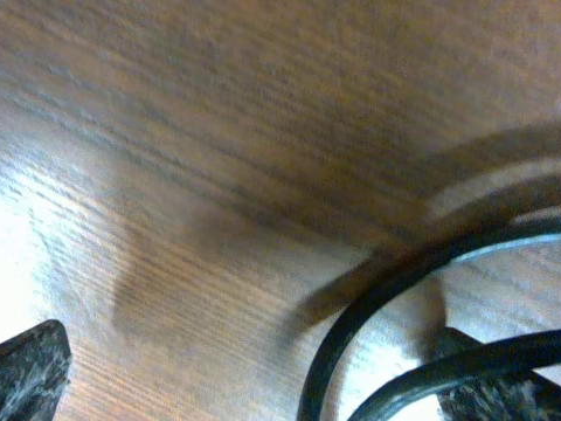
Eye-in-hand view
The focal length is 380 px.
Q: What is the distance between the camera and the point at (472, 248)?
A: I'd estimate 9.3cm.
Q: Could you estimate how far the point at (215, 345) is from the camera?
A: Roughly 10.4cm.
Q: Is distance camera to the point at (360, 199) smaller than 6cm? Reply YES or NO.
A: NO
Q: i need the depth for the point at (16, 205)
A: About 9.7cm from the camera.
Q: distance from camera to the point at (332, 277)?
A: Maybe 9.7cm.
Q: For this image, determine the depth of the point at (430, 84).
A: 8.5cm, roughly.
